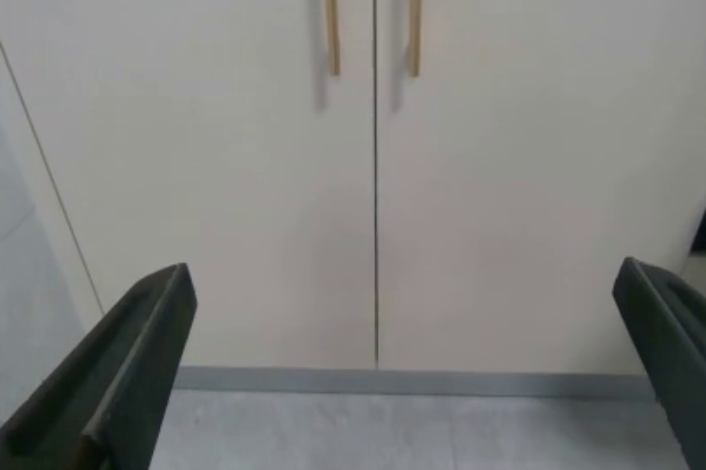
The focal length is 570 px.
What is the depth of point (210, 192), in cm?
71.2
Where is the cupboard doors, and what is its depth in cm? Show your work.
Location: (368, 159)
Edges: (53, 176), (373, 176)
Size in pixels = 373 − 53 = 320 px
True size ≈ 39.5 cm
Distance from the camera = focal length × true size / size in pixels = 570 × 39.5 / 320 = 70.4 cm
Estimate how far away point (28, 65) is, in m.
0.614
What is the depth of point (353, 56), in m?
0.602
